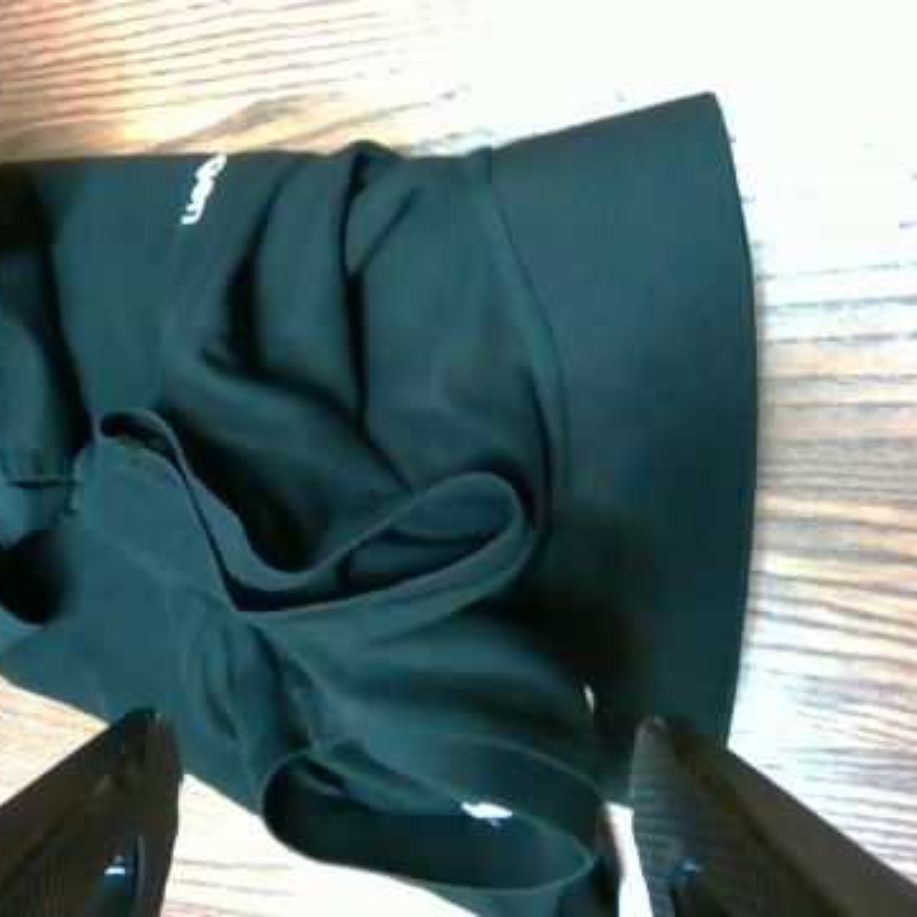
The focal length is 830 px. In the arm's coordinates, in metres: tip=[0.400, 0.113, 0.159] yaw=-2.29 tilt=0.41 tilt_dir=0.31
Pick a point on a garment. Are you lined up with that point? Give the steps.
Garment: pixel (304, 492)
Going straight down, the gripper lands at: (597, 467)
Offset right in the picture ≈ -0.078 m
Offset up in the picture ≈ -0.008 m
Picture right, in the arm's axes = (cos(yaw), sin(yaw)) = (cos(-2.29), sin(-2.29)) = (-0.659, -0.752)
Picture up, in the arm's axes = (-sin(yaw), cos(yaw)) = (0.752, -0.659)
Move = offset right × picture right + offset up × picture up = -0.078 × (-0.659, -0.752) + (-0.008) × (0.752, -0.659) = (0.045, 0.064) m
Goal = tip + move = (0.400, 0.113) + (0.045, 0.064) = (0.445, 0.177) m
Length of the move = √(0.045² + 0.064²) = 0.078 m
Lined up (within 0.02 m)? 0.078 ≥ 0.02, so no
